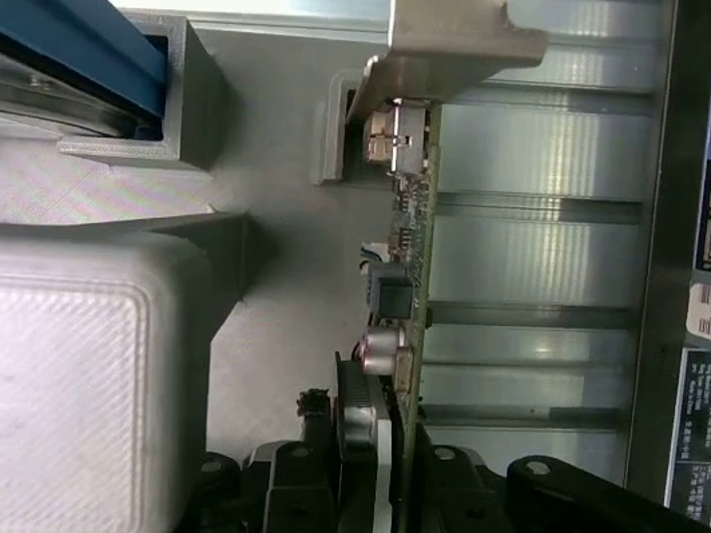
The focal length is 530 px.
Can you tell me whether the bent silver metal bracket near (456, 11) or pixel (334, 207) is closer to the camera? bent silver metal bracket near (456, 11)
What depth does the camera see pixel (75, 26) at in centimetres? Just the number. 8.5
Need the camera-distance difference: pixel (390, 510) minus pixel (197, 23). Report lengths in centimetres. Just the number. -6.4
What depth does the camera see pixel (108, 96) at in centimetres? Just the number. 10.9
